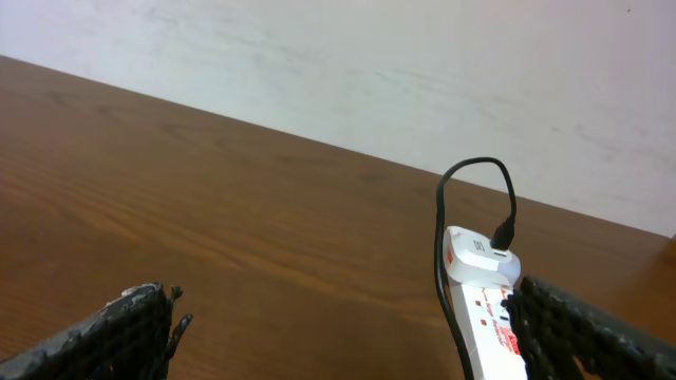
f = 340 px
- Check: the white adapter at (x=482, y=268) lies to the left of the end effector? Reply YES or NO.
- NO.
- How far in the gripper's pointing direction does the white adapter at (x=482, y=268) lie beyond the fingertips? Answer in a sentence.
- Depth-wise, along the approach, the white adapter at (x=482, y=268) lies in front of the fingers by 7.7 inches.
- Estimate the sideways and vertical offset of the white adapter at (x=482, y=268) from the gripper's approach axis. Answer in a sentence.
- It's 5.5 inches to the right and 5.3 inches down in the gripper's frame.
